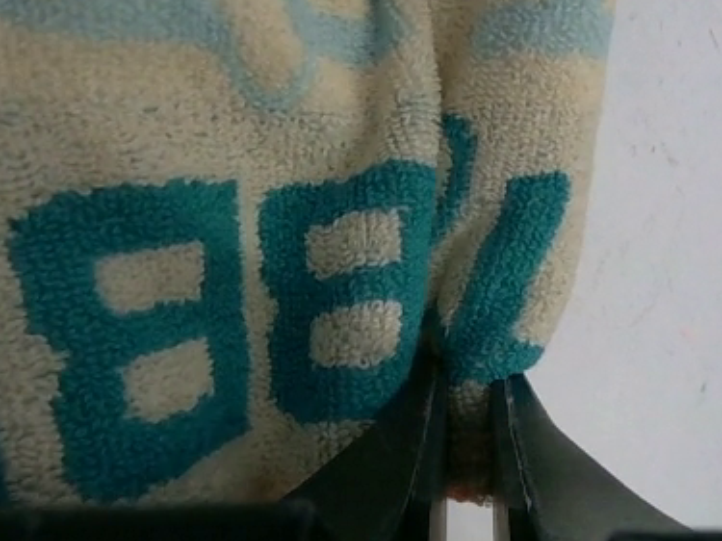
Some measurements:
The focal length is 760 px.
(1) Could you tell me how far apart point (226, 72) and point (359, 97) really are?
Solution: About 2.5 centimetres apart.
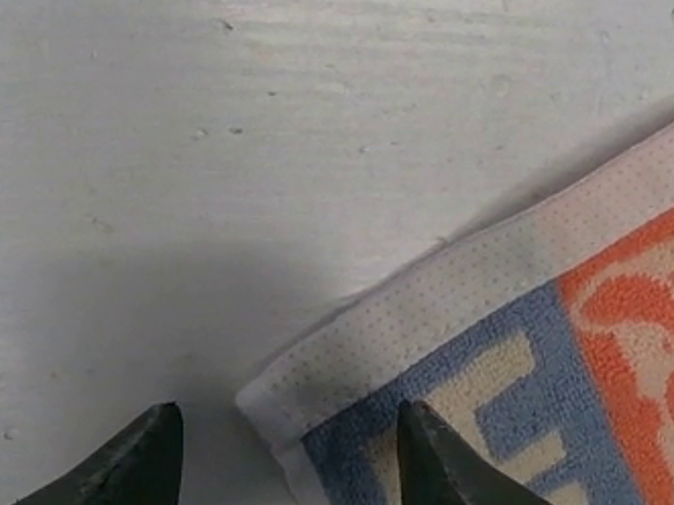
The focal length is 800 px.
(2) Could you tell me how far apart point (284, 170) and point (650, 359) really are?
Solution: About 9.1 centimetres apart.
